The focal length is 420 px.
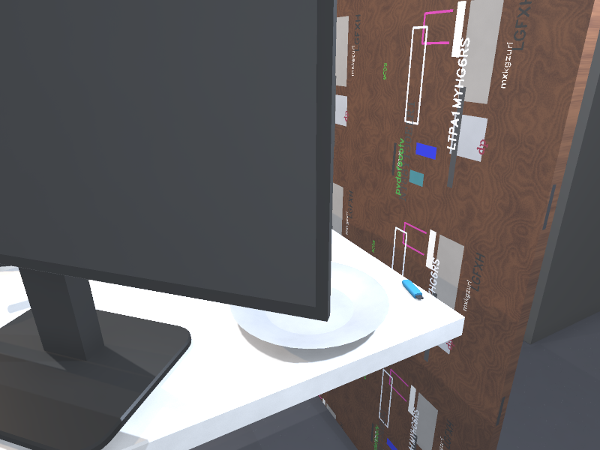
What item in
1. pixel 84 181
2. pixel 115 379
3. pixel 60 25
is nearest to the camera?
pixel 60 25

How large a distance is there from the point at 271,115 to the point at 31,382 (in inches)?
13.75

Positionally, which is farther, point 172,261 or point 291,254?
point 172,261

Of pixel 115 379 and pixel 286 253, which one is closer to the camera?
pixel 286 253

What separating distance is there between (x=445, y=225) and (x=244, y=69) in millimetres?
467

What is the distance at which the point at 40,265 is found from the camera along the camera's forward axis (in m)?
0.370

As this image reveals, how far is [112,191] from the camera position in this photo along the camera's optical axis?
12.34 inches

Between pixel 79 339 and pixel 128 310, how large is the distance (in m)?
0.109

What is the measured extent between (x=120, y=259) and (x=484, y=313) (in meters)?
0.494

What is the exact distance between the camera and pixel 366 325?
462 millimetres

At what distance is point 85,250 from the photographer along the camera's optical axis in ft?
1.135

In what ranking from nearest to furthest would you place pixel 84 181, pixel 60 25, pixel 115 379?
pixel 60 25
pixel 84 181
pixel 115 379

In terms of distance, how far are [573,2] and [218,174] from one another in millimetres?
404

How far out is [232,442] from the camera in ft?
3.481

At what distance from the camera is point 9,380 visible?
0.395 meters

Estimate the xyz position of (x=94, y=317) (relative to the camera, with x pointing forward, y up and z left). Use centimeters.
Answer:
(42.3, -9.4, 20.9)

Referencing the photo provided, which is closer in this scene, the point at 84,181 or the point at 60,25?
the point at 60,25

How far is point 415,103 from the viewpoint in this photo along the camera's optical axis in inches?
25.07

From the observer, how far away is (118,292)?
0.555 meters

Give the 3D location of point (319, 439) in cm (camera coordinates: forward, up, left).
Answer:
(106.7, -55.0, -4.9)

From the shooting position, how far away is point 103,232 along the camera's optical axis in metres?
0.332

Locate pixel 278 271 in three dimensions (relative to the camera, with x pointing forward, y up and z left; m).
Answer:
(0.295, -0.033, 0.015)

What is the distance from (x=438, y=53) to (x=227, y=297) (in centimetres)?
46.5
